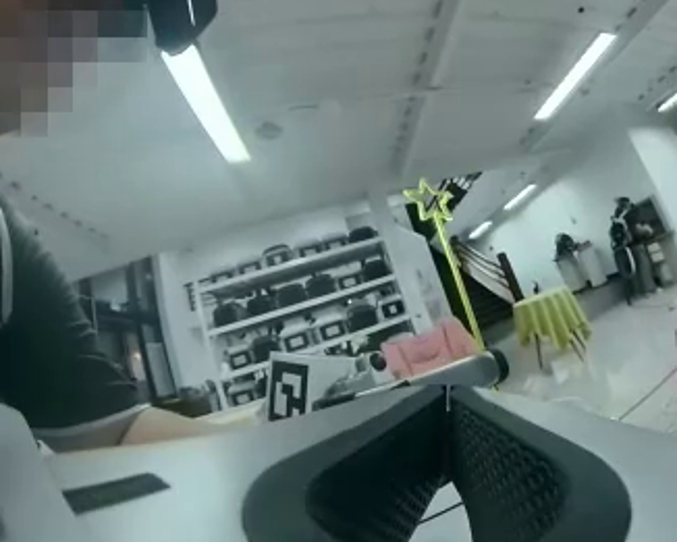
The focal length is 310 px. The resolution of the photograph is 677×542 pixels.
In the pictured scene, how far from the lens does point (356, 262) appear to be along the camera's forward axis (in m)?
3.704

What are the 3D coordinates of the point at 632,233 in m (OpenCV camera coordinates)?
(4.158, -0.437, 3.168)

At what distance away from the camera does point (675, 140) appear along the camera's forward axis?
2.808 meters

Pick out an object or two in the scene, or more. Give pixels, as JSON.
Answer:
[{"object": "star", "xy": [418, 200]}]

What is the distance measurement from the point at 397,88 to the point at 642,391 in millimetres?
3142

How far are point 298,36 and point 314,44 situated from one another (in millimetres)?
145

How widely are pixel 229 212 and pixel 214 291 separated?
1159mm

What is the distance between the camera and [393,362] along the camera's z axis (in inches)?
90.44

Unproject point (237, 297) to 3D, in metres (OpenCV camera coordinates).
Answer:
(-1.115, 0.302, 3.668)

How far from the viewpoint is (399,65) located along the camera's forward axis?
7.544 feet

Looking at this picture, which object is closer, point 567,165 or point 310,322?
point 310,322

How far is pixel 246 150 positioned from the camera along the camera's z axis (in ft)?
8.208

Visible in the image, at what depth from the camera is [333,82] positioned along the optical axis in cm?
240.8

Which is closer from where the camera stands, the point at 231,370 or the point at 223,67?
the point at 223,67

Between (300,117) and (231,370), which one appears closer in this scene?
(300,117)

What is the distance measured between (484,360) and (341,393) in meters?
0.107

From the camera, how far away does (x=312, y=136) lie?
10.092ft

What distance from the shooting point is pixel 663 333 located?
177.6 cm
